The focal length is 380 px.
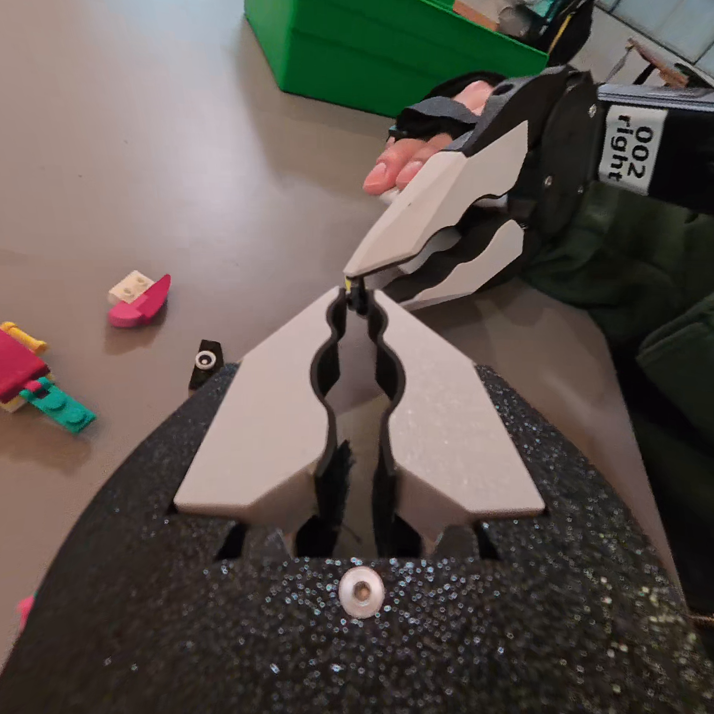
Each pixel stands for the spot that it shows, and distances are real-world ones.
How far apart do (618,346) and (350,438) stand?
0.26 metres

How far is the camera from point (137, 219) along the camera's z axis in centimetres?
19.7

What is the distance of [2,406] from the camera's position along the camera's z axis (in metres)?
0.13

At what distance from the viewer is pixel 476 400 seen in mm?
86

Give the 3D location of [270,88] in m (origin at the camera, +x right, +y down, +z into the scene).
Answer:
(-0.080, -0.250, 0.331)

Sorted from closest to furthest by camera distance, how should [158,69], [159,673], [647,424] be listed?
[159,673] → [647,424] → [158,69]

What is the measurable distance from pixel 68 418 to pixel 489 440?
13.4 cm

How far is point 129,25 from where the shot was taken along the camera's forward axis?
0.994 ft

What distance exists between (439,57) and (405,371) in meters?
0.39

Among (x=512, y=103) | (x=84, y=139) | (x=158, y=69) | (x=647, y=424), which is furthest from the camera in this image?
(x=158, y=69)

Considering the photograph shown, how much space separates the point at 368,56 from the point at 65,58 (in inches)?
9.35

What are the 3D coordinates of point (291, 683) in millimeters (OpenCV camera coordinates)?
(-7, 36, 45)

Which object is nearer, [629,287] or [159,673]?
[159,673]

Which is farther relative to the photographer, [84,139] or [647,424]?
[647,424]

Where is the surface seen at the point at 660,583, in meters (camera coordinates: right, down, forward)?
(0.044, 0.032, 0.057)

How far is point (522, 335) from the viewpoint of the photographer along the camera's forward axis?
266mm

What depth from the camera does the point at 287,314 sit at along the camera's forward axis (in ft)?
0.65

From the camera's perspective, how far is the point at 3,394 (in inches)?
4.86

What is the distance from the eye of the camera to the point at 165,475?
7.0 cm

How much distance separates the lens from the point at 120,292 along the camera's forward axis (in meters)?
0.16

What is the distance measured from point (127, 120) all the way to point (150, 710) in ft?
0.99

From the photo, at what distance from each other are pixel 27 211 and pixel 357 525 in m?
0.21
